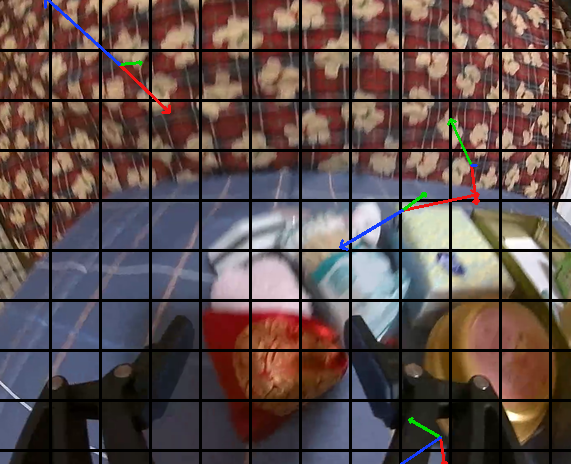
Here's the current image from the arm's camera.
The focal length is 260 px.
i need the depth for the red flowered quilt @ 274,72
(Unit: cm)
34.8 centimetres
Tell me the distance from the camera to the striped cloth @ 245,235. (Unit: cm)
20.0 centimetres
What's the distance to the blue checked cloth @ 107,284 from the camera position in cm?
22.2 centimetres
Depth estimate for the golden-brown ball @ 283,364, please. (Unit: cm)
12.7 centimetres
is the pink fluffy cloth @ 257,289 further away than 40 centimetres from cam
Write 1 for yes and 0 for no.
0
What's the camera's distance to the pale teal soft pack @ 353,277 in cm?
14.4 centimetres
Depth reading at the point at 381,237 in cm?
29.4 centimetres
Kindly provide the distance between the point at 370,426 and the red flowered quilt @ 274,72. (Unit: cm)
44.2 centimetres
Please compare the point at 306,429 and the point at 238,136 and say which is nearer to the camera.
The point at 306,429
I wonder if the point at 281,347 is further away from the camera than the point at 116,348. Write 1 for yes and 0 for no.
0
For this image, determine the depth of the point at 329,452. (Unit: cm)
10.5 centimetres
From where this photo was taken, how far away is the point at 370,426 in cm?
11.8 centimetres
